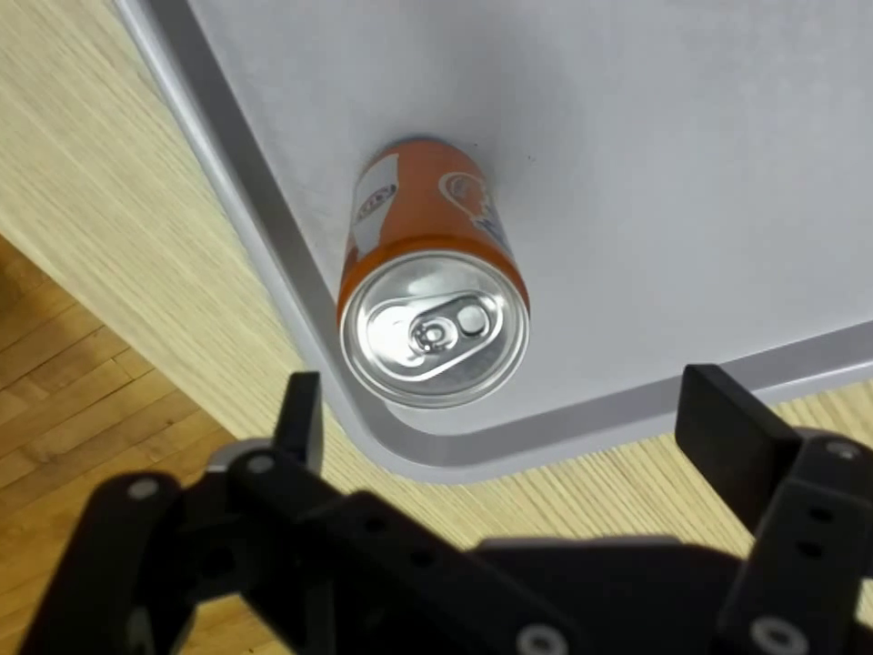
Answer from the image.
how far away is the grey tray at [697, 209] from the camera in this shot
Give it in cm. About 27.7 cm
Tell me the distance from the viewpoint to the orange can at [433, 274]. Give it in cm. About 18.1 cm
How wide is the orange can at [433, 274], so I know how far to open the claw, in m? About 0.050 m
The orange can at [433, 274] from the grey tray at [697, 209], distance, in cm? About 15.6 cm
